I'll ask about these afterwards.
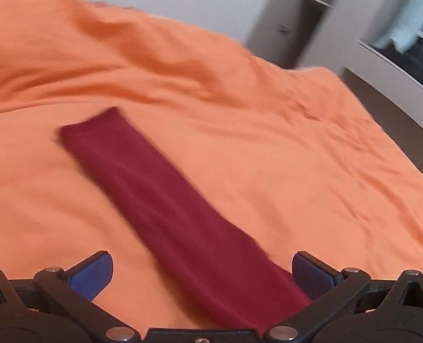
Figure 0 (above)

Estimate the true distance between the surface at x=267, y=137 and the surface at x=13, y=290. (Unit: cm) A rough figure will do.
51 centimeters.
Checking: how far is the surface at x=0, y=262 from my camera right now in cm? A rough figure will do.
12 centimeters.
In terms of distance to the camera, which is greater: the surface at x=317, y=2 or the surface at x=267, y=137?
The surface at x=317, y=2.
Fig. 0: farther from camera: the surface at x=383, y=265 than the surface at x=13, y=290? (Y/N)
Y.
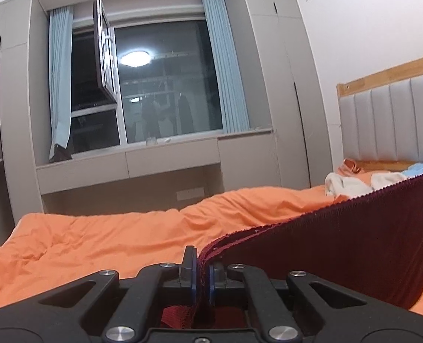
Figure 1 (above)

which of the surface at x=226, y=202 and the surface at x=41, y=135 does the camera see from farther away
The surface at x=41, y=135.
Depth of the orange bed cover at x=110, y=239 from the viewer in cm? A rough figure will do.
111 centimeters.
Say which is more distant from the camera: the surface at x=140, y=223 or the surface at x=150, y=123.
The surface at x=150, y=123.
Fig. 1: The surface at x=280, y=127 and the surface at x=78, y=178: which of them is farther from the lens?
The surface at x=280, y=127.
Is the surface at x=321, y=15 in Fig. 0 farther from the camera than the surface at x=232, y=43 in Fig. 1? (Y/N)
N.
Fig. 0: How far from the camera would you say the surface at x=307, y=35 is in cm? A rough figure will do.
194 centimeters.
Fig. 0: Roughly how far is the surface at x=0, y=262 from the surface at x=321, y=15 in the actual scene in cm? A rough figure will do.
224 centimeters.
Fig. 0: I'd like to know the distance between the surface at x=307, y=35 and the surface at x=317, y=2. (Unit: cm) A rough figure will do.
40 centimeters.
